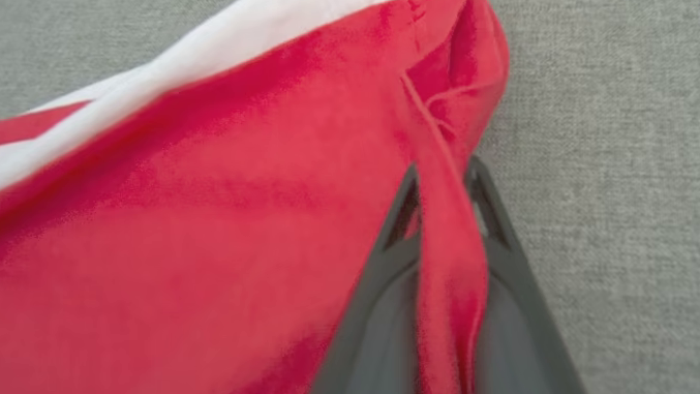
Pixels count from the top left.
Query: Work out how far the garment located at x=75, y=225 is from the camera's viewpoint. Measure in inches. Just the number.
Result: 6
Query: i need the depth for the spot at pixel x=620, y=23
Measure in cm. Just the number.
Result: 13
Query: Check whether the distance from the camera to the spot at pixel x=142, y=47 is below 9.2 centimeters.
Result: No
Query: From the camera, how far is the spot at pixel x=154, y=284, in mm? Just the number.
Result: 128
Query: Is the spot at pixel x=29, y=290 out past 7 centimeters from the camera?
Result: Yes
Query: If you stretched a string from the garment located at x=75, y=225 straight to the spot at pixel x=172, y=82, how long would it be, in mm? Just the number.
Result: 45
